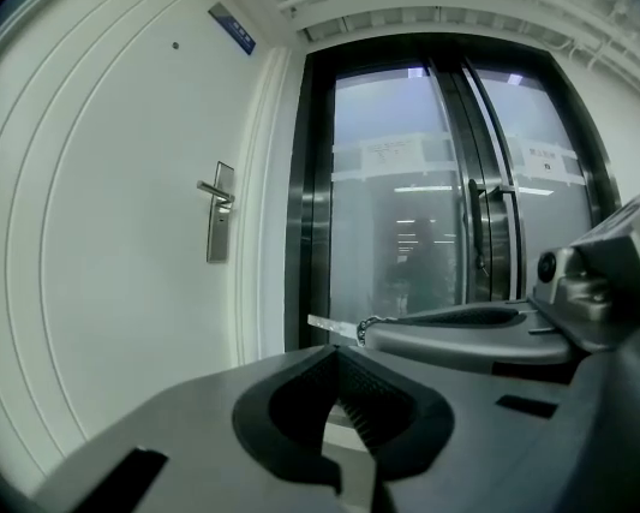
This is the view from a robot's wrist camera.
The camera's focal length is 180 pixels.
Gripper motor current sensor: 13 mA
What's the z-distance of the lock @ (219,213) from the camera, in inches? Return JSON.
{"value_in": 21.2}
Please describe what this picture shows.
A wide-angle view past grey and black gripper parts shows a white door with a metal handle on the left and dark-framed double glass doors beside it.
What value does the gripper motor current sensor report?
The gripper motor current sensor reports 13 mA.
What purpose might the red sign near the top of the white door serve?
The sign near the top of the white door is blue, not red, and its purpose cannot be made out.
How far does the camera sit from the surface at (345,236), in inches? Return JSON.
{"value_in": 34.6}
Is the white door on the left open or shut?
It is shut.
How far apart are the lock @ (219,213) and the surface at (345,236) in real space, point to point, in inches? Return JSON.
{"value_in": 22.1}
